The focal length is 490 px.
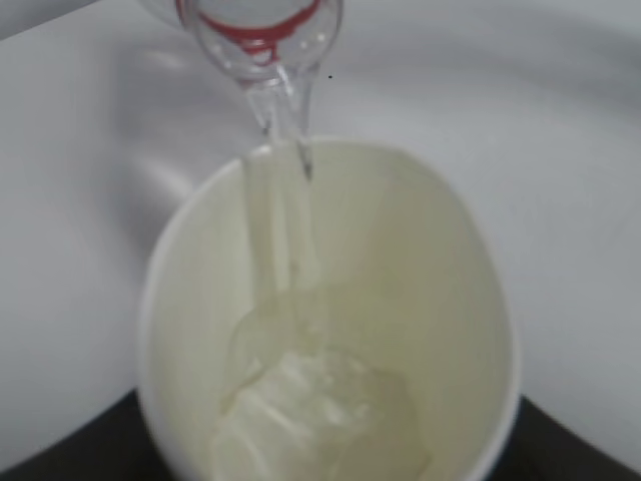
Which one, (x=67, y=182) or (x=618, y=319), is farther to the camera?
(x=67, y=182)

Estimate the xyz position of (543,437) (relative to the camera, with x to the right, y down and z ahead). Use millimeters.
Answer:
(34, 33, 77)

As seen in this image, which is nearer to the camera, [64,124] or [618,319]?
[618,319]

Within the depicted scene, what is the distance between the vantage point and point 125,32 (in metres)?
0.363

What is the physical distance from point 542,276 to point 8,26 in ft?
1.316

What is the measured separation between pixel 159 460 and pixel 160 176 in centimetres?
19.9

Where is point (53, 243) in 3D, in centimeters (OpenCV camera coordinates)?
(-12.2, 0.9, 22.6)

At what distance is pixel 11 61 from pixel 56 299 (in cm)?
21.4

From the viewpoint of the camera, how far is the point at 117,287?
8.26 inches

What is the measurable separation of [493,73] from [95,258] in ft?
0.872

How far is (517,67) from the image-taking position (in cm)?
33.3

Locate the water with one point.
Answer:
(284, 230)

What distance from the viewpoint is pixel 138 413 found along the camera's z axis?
0.082m

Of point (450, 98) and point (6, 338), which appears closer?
point (6, 338)

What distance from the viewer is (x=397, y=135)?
28.3 cm

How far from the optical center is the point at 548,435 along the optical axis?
0.254 ft

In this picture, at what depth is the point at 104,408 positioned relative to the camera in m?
0.174

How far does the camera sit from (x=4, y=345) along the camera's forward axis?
19.1 cm
